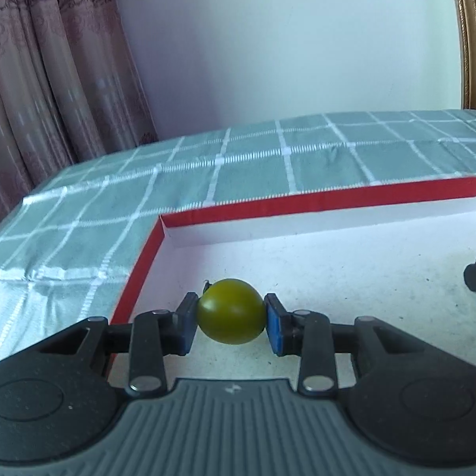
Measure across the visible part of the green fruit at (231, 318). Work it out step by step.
Real span: about 3.2 cm
Opposite edges: (231, 278), (231, 343)
Span in pixels = 343 - 278 = 65 px
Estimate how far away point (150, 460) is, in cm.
3.8
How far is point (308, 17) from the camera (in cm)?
78.3
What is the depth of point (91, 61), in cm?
88.4
